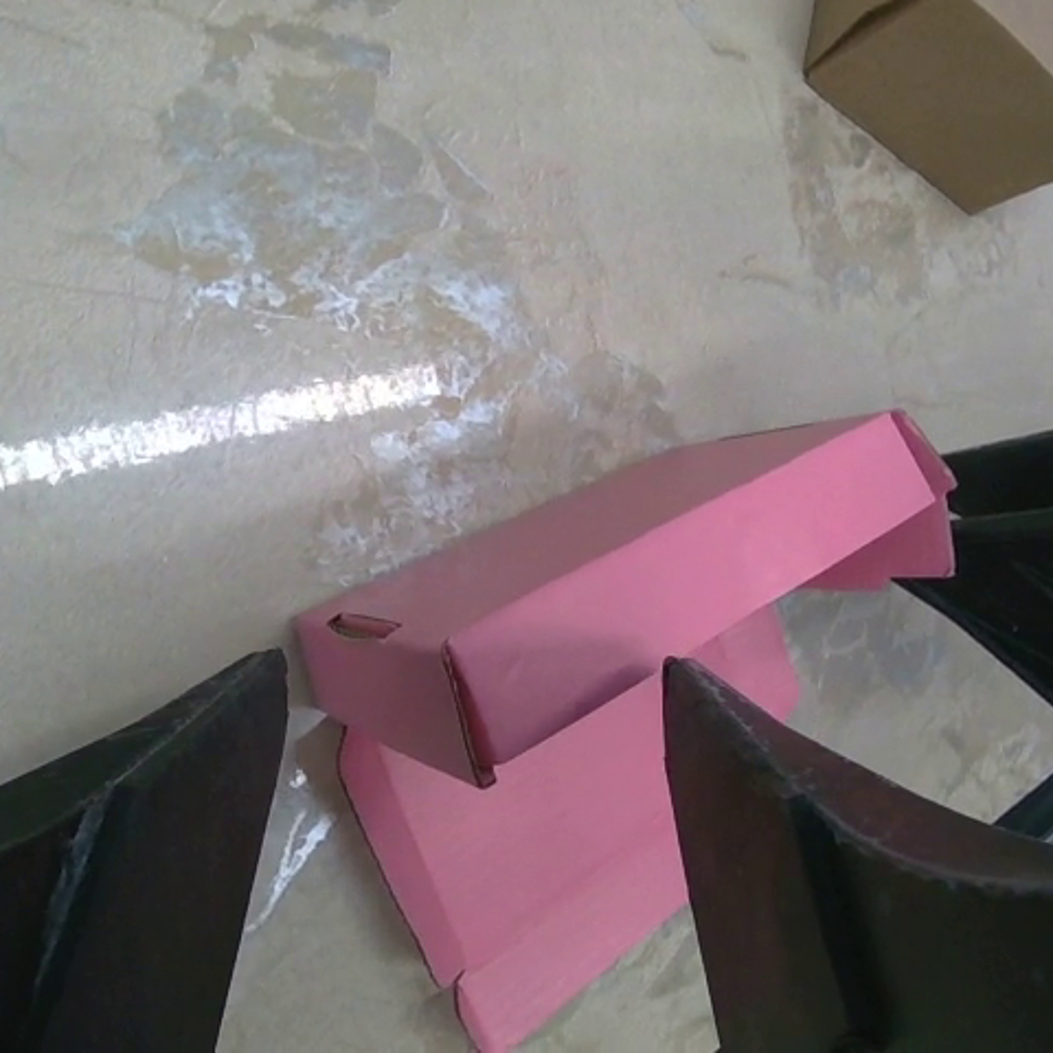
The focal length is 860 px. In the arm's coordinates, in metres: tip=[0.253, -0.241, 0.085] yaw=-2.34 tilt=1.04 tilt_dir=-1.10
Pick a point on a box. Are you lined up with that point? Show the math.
Box: at (999, 97)
Going straight down, the gripper lands at: (471, 674)
Offset right in the picture ≈ 0.220 m
Offset up in the picture ≈ 0.197 m
Picture right, in the arm's axes = (cos(yaw), sin(yaw)) = (cos(-2.34), sin(-2.34)) = (-0.696, -0.718)
Picture up, in the arm's axes = (-sin(yaw), cos(yaw)) = (0.718, -0.696)
Move = offset right × picture right + offset up × picture up = 0.220 × (-0.696, -0.718) + 0.197 × (0.718, -0.696) = (-0.012, -0.295) m
New position = tip + move = (0.253, -0.241) + (-0.012, -0.295) = (0.241, -0.536) m
Distance to move = √((-0.012)² + (-0.295)²) = 0.295 m
Lined up (within 0.02 m)? 0.295 ≥ 0.02, so no
